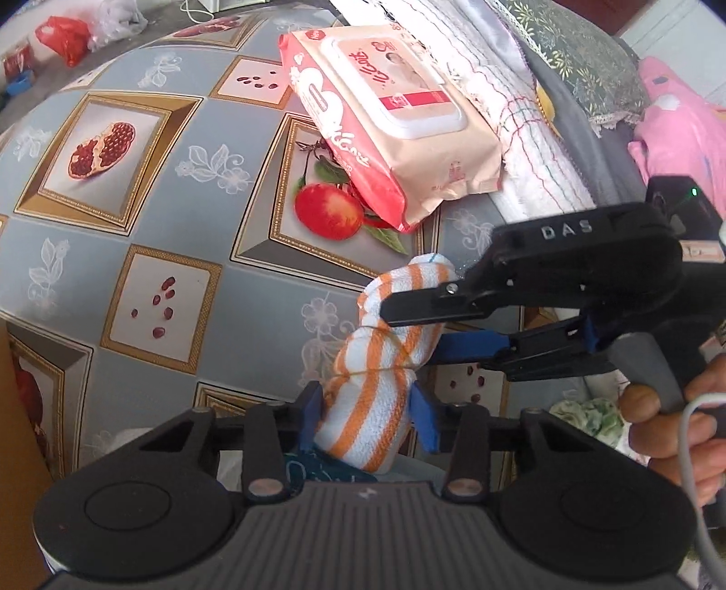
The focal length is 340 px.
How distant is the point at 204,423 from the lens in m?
0.085

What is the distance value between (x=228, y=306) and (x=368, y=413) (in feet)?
0.350

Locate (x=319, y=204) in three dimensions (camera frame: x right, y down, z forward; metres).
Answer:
(-0.031, -0.073, 0.220)

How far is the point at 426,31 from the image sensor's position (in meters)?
0.206

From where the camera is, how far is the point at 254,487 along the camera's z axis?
0.201ft

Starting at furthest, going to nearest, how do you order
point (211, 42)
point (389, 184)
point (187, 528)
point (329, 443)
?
point (211, 42) > point (389, 184) > point (329, 443) > point (187, 528)

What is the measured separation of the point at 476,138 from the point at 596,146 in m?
0.152

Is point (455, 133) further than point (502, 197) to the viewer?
No

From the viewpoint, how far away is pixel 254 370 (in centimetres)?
18.5

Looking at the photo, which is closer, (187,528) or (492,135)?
(187,528)

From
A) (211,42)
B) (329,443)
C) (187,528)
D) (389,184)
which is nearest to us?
(187,528)

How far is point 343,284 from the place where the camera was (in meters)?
0.212

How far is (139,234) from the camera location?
0.595ft

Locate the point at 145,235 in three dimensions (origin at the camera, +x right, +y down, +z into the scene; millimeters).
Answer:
(-141, -50, 183)

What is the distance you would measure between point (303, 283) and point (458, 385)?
0.394 feet

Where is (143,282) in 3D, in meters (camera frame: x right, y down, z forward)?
(-0.136, -0.019, 0.177)

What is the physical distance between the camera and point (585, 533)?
0.139 ft

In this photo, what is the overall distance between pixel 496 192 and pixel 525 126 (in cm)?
6.3

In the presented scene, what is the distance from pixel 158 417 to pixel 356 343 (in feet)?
0.406

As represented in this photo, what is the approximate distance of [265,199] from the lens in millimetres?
211

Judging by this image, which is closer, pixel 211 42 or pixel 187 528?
pixel 187 528

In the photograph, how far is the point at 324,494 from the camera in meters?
0.060

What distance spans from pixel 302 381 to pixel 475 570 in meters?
0.161
